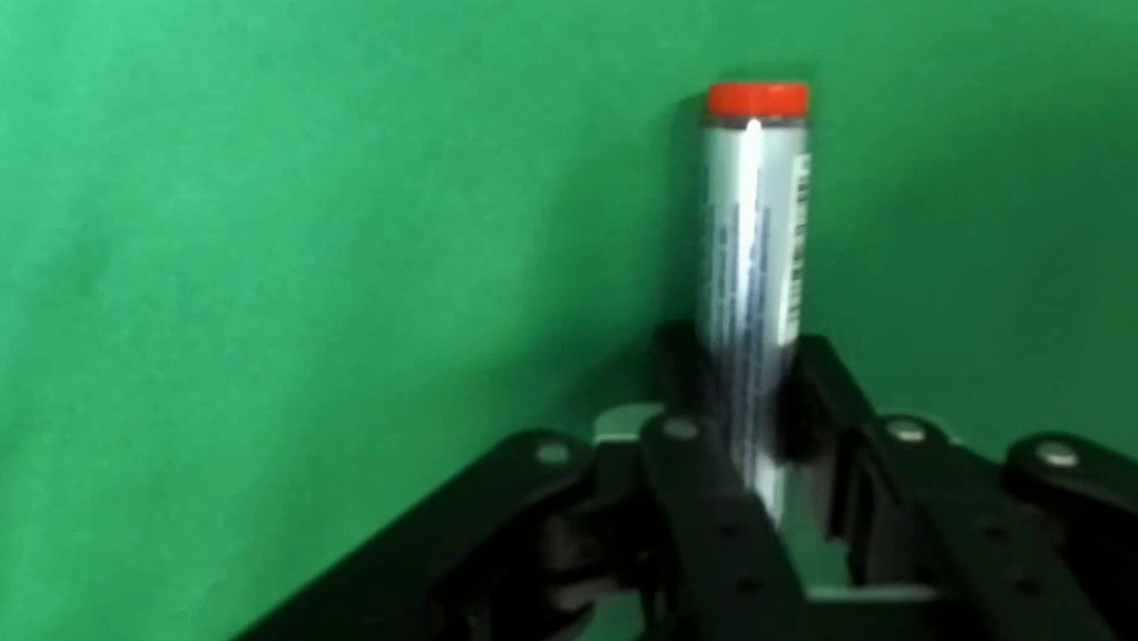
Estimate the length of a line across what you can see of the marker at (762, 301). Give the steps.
Physical size ~ 1.7 cm
Endpoints: (698, 299), (800, 303)
Size in the image = sqrt((800 - 698)**2 + (303 - 299)**2) = 102 px
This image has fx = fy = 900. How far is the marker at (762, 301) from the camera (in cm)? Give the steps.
Distance = focal length * physical size / size in the image = 900 * 1.7 / 102 = 15.0 cm
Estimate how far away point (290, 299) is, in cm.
15.8
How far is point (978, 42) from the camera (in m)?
0.170
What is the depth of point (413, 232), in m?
0.159
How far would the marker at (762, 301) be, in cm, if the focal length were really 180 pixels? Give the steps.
Distance = focal length * physical size / size in the image = 180 * 1.7 / 102 = 3.0 cm
